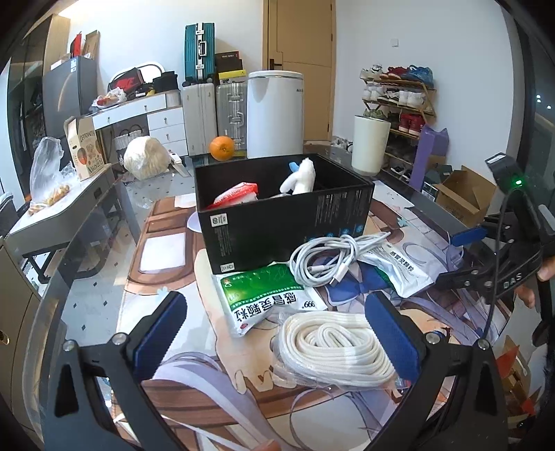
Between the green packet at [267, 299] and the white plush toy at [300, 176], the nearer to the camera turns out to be the green packet.
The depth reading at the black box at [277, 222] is 7 inches.
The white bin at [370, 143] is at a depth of 16 inches.
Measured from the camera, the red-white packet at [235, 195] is 9 inches away.
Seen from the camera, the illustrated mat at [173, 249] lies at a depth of 9 inches.
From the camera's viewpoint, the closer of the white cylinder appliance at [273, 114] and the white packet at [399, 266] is the white packet.
